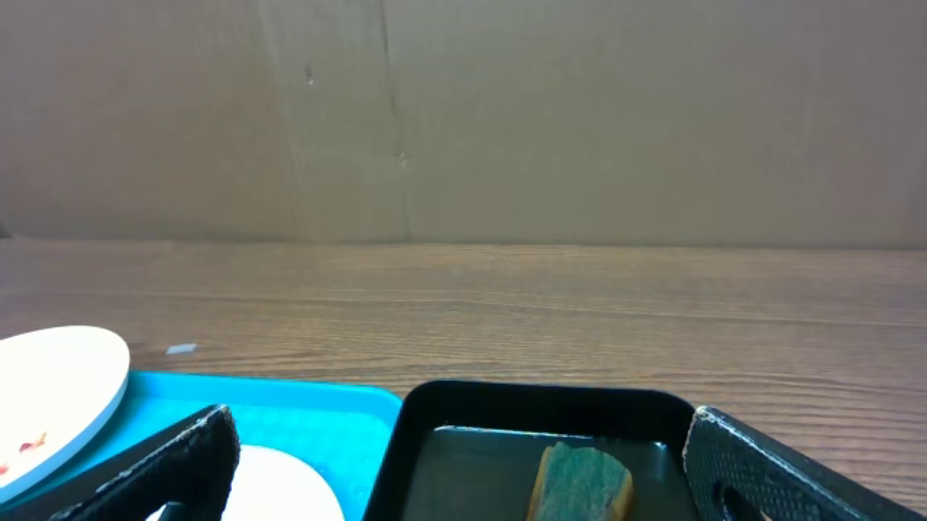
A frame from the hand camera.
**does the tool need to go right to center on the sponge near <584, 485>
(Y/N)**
Y

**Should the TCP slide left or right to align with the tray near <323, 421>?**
left

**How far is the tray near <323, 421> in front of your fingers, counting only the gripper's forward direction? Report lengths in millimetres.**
196

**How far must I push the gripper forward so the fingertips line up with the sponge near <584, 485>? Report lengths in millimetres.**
111

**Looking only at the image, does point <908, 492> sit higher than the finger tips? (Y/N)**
N

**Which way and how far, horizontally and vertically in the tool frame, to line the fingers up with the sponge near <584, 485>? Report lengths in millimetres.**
68 right, 149 down

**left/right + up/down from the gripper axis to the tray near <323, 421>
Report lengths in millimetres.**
103 left, 186 down

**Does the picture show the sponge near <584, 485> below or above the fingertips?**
below

